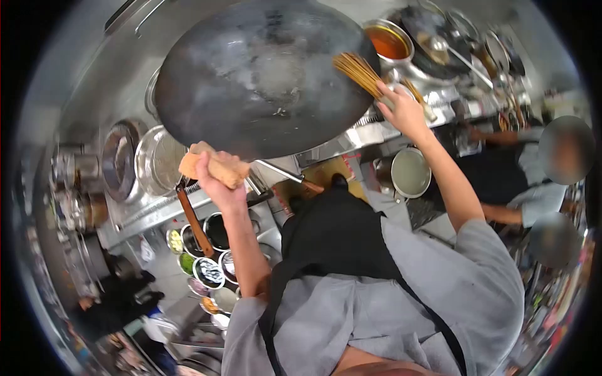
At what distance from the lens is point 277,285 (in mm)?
242

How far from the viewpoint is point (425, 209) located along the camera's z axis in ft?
5.158

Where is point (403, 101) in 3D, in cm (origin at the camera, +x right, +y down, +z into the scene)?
(22.0, -20.5, 35.8)

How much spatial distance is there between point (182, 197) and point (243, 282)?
17.35 inches

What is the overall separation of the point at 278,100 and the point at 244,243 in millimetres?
517

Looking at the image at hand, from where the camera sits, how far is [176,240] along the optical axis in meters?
0.759

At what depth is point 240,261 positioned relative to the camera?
14.54 inches

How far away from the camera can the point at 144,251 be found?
1.404m

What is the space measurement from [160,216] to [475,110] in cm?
187.7

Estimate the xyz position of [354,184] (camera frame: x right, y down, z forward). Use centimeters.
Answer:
(39.2, -6.6, 151.1)

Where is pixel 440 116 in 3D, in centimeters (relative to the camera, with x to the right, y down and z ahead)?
(64.2, -36.0, 70.3)

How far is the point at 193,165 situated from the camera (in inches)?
12.13

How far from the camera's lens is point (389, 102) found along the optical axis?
405 millimetres

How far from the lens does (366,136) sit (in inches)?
28.42

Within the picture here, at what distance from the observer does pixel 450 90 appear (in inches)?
29.83
